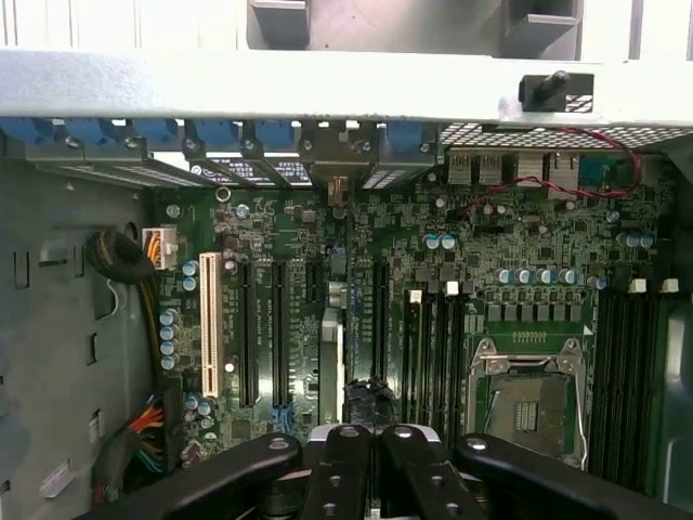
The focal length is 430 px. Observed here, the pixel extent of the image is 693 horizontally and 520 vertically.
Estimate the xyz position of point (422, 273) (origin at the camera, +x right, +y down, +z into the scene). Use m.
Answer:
(0.047, 0.005, 0.260)

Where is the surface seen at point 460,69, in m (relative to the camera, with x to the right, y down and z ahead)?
(0.029, -0.050, 0.108)

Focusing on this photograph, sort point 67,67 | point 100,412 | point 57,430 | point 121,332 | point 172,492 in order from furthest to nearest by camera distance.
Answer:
1. point 121,332
2. point 100,412
3. point 57,430
4. point 67,67
5. point 172,492

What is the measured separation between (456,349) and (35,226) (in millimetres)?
226

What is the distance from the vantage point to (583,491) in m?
0.081

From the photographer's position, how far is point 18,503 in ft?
0.511

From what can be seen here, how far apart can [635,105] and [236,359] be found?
231 millimetres

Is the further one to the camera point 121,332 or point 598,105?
point 121,332

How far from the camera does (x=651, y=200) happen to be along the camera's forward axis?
0.264 m

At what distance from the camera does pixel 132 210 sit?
0.241m

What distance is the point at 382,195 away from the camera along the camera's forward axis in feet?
0.850

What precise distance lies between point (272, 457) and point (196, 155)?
10.4cm

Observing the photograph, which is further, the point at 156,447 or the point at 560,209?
the point at 560,209

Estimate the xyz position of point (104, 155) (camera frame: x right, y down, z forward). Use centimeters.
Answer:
(-8.4, -3.8, 14.6)

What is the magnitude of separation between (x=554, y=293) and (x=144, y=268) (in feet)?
0.783

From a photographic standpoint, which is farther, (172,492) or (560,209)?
(560,209)

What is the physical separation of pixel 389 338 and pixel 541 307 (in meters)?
0.096

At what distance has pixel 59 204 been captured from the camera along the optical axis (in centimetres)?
17.6

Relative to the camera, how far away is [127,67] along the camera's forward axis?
0.343ft

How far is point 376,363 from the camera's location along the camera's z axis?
26.6cm

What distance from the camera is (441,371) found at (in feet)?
0.877

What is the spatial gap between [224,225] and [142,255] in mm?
51

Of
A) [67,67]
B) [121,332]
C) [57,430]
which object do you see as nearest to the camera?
[67,67]
